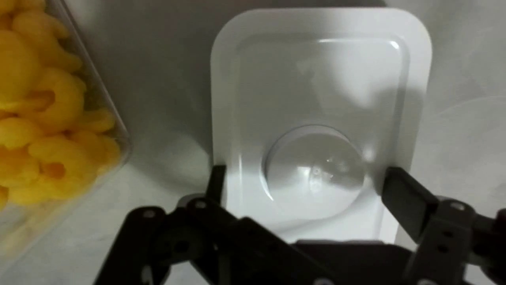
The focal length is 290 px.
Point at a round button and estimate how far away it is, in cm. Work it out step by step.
Location: (315, 166)
Endpoints: (279, 139), (347, 207)
Span in the image = sqrt((347 - 279)^2 + (207 - 139)^2) = 96 px
Physical span ≈ 5.4 cm
Distance from the camera = focal length * physical span / span in the image = 290 * 5.4 / 96 = 16.3 cm
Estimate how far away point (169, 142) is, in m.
0.20
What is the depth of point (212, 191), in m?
0.13
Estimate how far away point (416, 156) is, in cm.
19.2
